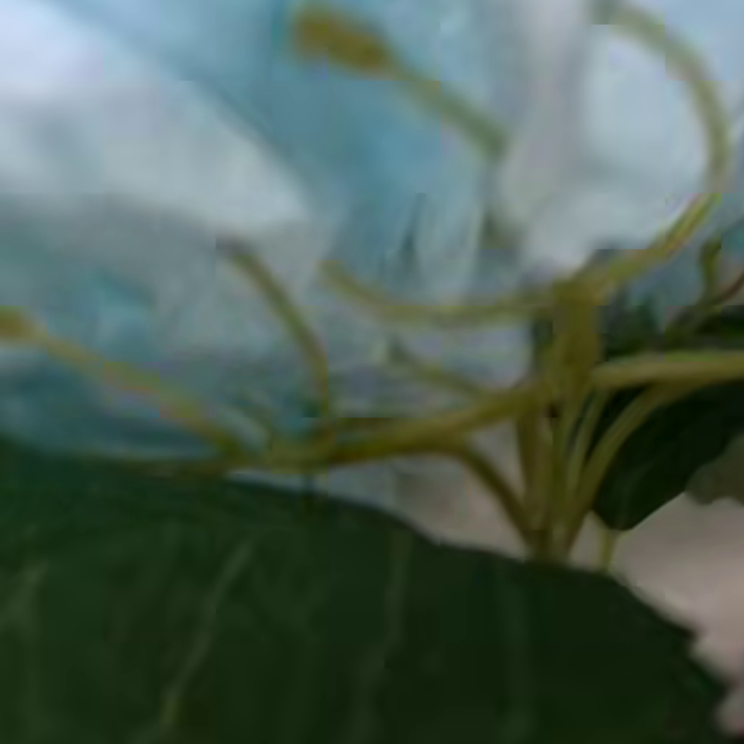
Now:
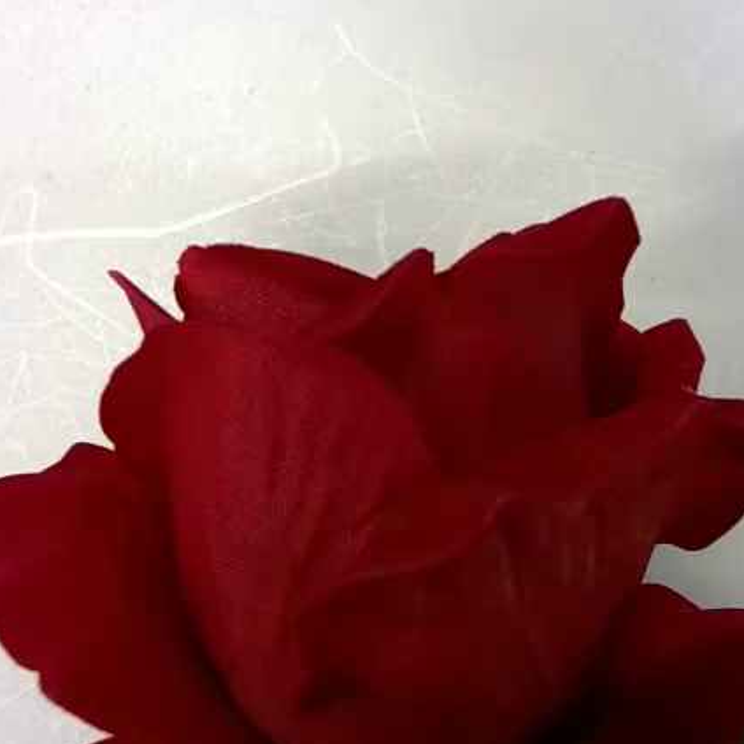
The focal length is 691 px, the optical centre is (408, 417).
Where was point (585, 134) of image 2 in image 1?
out of view
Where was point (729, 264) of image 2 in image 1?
out of view
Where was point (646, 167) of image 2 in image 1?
out of view
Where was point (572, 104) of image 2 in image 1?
out of view
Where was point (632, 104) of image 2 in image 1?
out of view
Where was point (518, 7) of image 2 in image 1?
out of view
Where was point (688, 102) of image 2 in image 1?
out of view
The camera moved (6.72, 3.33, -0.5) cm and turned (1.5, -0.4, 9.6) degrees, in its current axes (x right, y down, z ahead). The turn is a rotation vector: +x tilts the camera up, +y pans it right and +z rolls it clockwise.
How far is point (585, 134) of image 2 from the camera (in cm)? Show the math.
Same point in image 1: out of view, so can't triangulate
Depth ≈ 13.1 cm
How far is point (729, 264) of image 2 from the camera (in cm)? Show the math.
Same point in image 1: out of view, so can't triangulate
Depth ≈ 12.8 cm
